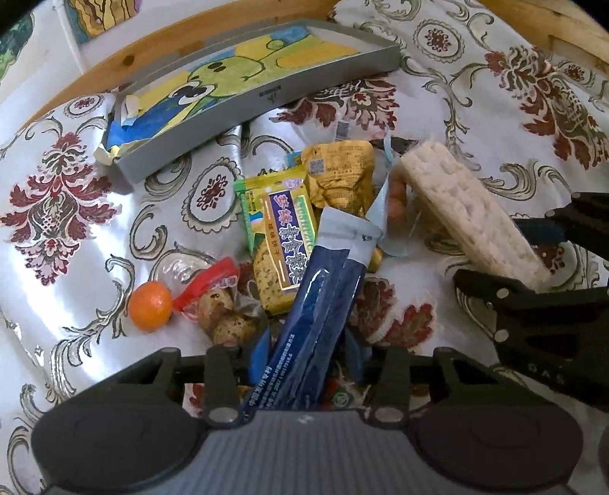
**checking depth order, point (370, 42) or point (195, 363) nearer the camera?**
Point (195, 363)

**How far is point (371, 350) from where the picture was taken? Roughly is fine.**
10 centimeters

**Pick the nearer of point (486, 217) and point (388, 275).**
Point (486, 217)

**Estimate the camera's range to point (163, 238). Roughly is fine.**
22 centimeters

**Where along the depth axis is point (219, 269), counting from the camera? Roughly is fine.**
21 centimeters

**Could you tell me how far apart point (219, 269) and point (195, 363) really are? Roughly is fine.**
13 centimeters

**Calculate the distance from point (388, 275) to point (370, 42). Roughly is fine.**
33 centimeters

